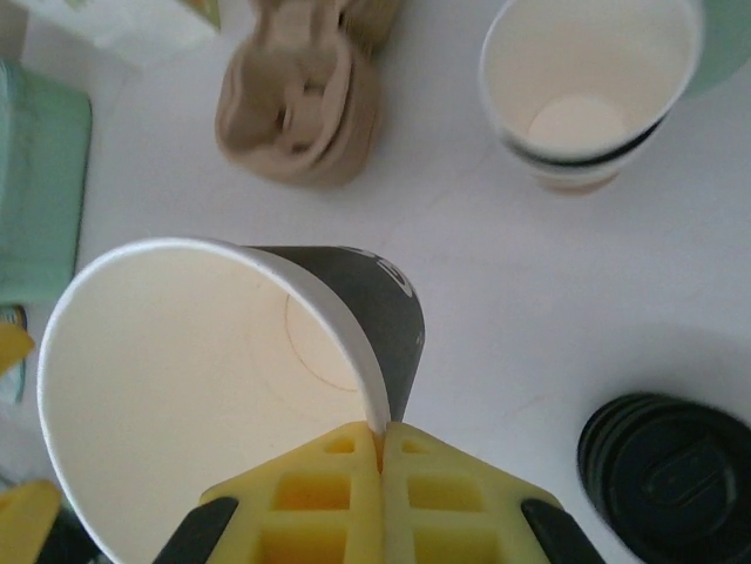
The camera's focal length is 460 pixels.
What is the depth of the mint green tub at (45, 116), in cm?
49.1
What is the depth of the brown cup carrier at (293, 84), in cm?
34.0
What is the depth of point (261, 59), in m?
0.341
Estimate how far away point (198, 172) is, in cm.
45.9
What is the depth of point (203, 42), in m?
0.466
